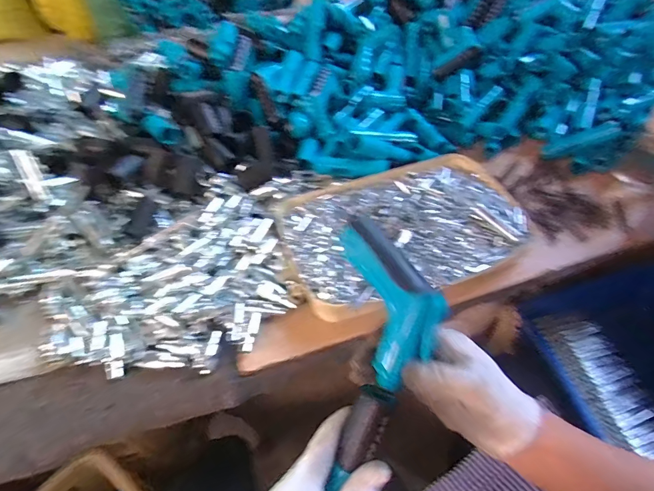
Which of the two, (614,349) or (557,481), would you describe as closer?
(557,481)

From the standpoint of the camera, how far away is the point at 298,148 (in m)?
0.711

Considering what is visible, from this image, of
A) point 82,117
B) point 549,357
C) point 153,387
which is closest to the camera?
point 153,387

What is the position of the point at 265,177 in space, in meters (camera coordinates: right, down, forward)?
(-0.101, -0.113, 0.664)

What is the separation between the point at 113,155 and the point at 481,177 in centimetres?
61.2

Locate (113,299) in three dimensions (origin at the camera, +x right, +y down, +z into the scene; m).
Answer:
(-0.281, 0.073, 0.543)

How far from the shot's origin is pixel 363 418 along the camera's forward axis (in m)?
0.305

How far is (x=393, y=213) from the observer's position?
21.89 inches

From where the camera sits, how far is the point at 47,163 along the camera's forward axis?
2.328 feet

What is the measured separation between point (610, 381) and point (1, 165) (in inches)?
42.61

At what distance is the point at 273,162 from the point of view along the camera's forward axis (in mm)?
682

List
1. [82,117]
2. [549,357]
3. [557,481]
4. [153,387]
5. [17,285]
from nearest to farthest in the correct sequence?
[557,481] → [153,387] → [17,285] → [549,357] → [82,117]

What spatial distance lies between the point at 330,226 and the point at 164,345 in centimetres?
25.9

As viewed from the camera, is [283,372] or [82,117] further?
[82,117]

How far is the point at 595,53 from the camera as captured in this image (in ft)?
2.561

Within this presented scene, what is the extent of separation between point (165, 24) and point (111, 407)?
231.6 cm

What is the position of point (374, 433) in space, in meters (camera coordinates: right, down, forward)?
(0.038, 0.148, 0.302)

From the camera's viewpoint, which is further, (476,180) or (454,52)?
(454,52)

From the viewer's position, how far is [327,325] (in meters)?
0.492

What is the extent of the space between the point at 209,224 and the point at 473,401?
456 mm

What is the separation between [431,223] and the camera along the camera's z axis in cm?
54.8

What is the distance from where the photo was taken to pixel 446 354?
31.0 cm

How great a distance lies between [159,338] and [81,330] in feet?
0.338
